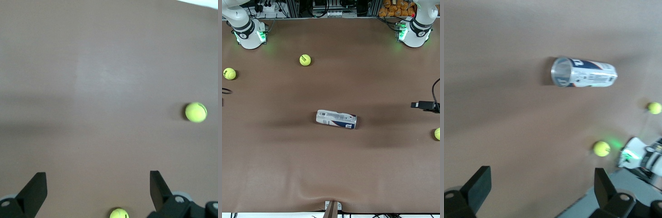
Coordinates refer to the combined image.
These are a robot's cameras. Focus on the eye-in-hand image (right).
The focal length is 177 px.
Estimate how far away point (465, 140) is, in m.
0.397
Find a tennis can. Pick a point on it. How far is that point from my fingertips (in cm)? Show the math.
Where the fingertips would meet: at (543, 177), depth ≈ 16.4 cm
Tennis can: at (583, 72), depth ≈ 45.1 cm
Forward = object depth - fingertip depth = 45.1 - 16.4 = 28.7 cm
Right of the fingertips ≈ 8.5 cm
Down from the fingertips ≈ -16.0 cm
Total distance = sqrt(forward^2 + right^2 + down^2) = sqrt(28.7^2 + 8.5^2 + (-16.0)^2) = 33.9 cm
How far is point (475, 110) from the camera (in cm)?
38.2
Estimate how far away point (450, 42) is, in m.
0.303
